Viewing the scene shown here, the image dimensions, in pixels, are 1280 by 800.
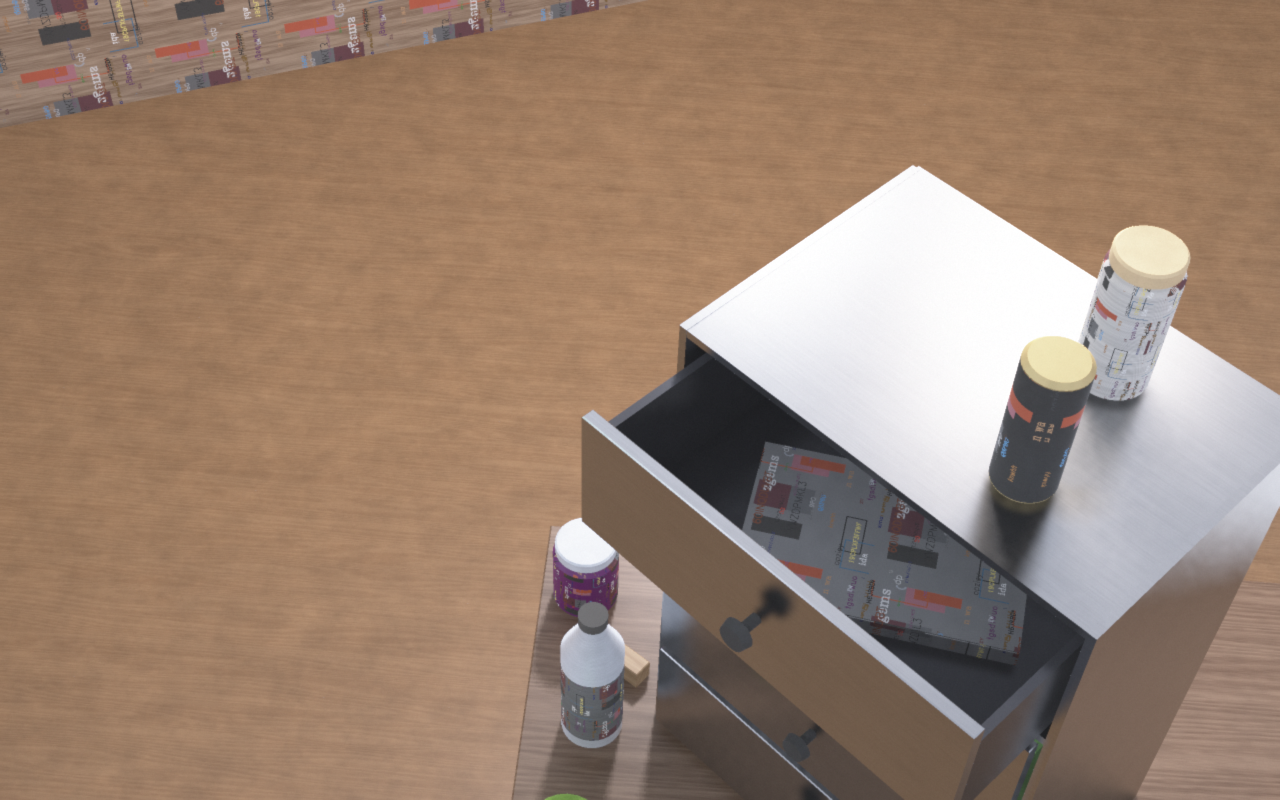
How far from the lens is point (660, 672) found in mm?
1749

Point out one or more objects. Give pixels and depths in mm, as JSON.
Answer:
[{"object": "jar", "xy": [583, 568], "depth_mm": 1842}, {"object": "book", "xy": [880, 557], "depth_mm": 1401}]

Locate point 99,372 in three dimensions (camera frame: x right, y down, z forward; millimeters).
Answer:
(-1039, -53, 3290)

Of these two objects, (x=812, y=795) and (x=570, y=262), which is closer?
(x=812, y=795)

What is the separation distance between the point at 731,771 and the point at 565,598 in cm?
27.8

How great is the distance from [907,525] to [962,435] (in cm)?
12.9

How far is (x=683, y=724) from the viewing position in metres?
1.774

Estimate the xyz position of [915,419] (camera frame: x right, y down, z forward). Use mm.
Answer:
(215, 15, 1333)

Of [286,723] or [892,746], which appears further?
[286,723]

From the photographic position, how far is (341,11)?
12.643 ft

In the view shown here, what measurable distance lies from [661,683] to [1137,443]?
0.625 meters

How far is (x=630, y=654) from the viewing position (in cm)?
185.4

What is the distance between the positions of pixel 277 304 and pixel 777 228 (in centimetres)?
104.6

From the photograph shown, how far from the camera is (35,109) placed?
3757 mm

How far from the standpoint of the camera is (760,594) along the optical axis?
127.5 centimetres

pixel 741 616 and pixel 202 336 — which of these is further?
pixel 202 336

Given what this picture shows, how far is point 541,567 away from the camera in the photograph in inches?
118.60

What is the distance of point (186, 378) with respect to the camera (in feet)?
10.779
